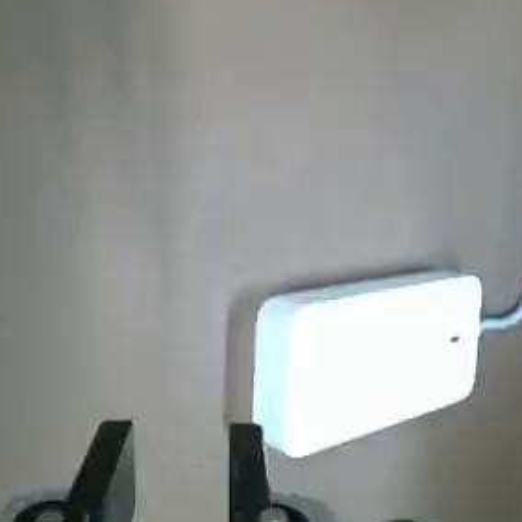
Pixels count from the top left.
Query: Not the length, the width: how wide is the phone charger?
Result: 0.092m
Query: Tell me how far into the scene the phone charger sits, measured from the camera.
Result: 0.419m
